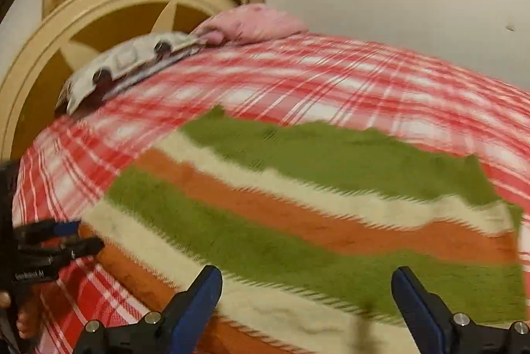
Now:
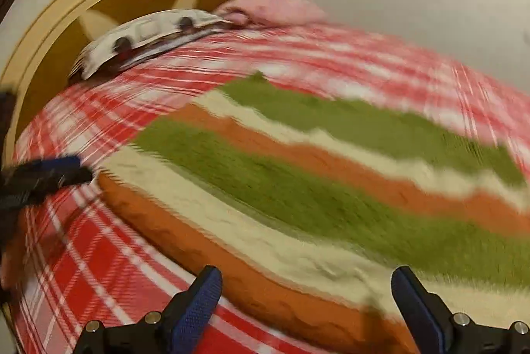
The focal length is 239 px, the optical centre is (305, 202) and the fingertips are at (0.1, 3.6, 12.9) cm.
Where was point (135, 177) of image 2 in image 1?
[109, 229]
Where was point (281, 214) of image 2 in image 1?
[231, 266]
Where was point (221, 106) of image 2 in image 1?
[181, 149]
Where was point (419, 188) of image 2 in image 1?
[365, 224]
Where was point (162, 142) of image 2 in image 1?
[128, 194]
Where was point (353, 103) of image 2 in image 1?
[315, 127]
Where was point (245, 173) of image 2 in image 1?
[196, 224]
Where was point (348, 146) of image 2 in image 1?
[298, 183]
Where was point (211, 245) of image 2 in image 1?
[167, 288]
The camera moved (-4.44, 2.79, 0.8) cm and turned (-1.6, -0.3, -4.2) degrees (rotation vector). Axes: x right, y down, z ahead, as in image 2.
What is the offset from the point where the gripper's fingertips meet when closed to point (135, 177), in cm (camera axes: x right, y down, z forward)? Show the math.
Same point in image 1: (109, 229)
Lens distortion: too large to triangulate
Depth by eye ≈ 16.6 cm
Right of the camera ≈ -14.5 cm
Down from the camera ≈ -2.1 cm
Offset = (right, down, depth) - fingertips = (-14.5, -2.1, 16.6) - (0.1, 3.6, 12.9) = (-14.6, -5.7, 3.7) cm
Between the fingers? no
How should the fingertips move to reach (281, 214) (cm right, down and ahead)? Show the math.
Same point in image 1: (231, 266)
Lens distortion: too large to triangulate
Depth by eye ≈ 16.2 cm
Right of the camera = (x - centre x) · depth / focal length = (281 - 305) · 16.2 / 239 = -1.6 cm
Down from the camera = (y - centre y) · depth / focal length = (214 - 202) · 16.2 / 239 = 0.8 cm
Offset = (right, down, depth) - fingertips = (-1.6, 0.8, 16.2) - (0.1, 3.6, 12.9) = (-1.7, -2.8, 3.3) cm
Between the fingers? no
